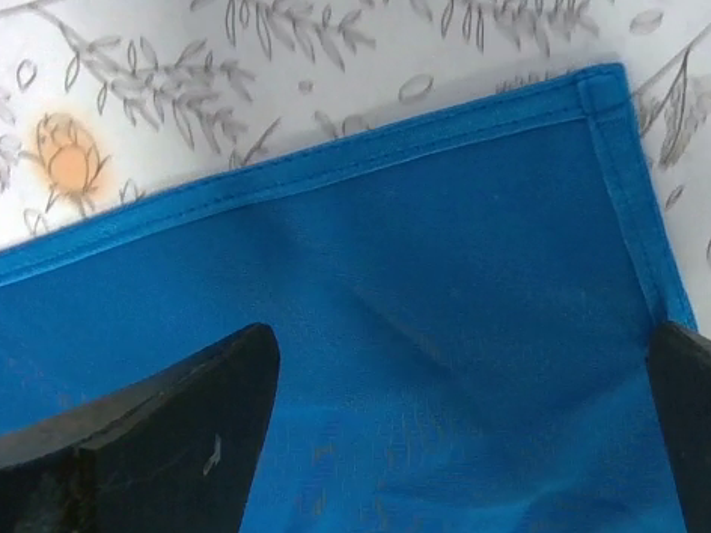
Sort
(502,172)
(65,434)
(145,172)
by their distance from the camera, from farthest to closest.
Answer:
(145,172) → (502,172) → (65,434)

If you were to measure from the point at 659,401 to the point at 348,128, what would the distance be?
9.0cm

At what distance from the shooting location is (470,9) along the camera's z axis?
4.87 inches

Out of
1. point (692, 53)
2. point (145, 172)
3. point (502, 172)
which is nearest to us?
point (692, 53)

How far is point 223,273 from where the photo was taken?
17.0 centimetres

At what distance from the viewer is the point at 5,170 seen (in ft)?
0.580

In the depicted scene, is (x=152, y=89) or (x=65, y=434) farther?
(x=152, y=89)

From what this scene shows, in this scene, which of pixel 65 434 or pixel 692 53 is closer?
pixel 65 434

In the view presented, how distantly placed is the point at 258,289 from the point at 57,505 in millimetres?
94

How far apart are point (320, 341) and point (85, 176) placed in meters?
0.069

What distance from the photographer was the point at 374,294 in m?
0.158

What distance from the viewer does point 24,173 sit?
0.175 metres

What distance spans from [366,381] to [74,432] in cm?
8.8

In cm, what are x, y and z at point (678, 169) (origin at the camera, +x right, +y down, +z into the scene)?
(6.6, -2.0, 12.4)

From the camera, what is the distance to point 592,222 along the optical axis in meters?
0.134

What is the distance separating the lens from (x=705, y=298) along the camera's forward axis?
13.4 centimetres

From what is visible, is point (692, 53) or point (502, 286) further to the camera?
point (502, 286)

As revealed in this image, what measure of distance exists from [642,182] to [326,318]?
82 millimetres

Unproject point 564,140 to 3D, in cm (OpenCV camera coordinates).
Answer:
(4.3, -2.6, 12.8)

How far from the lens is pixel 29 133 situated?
16.9 cm

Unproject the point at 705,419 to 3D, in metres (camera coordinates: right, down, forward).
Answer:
(0.061, 0.027, 0.106)

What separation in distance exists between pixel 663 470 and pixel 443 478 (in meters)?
0.058

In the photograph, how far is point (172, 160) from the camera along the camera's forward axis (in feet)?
0.525
